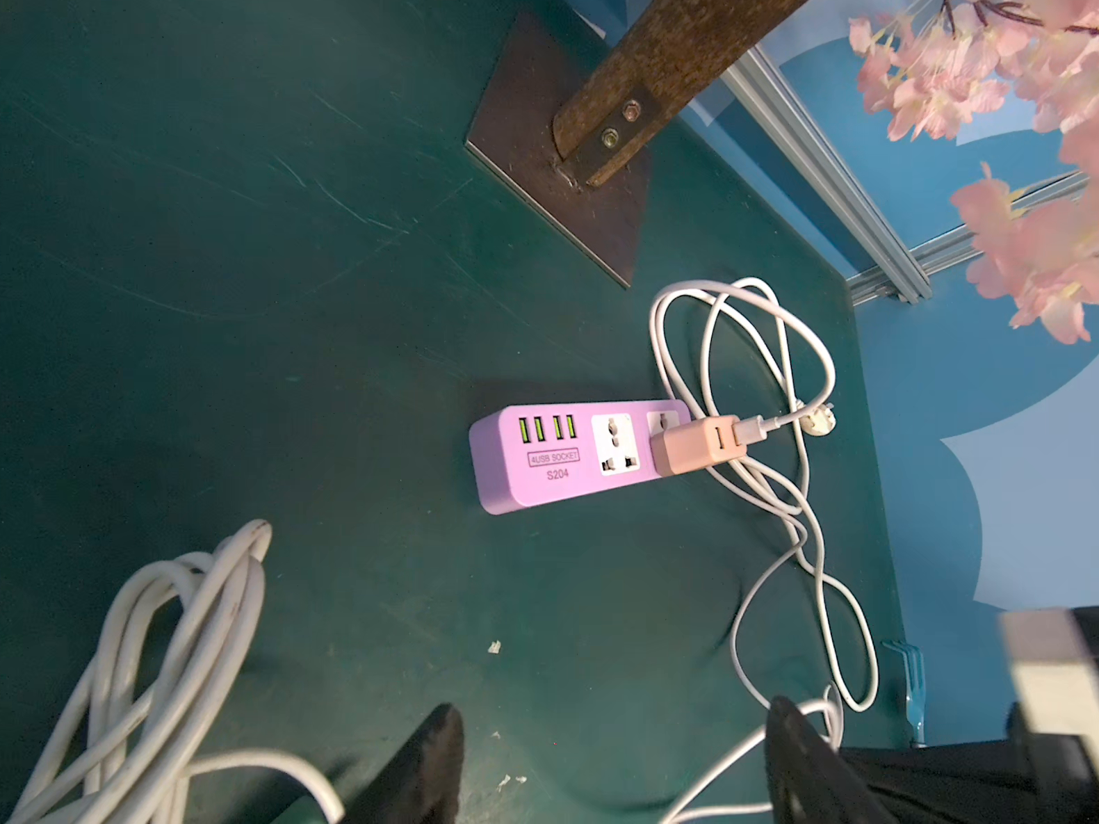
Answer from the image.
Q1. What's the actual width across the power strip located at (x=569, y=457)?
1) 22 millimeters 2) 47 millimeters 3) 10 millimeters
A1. 2

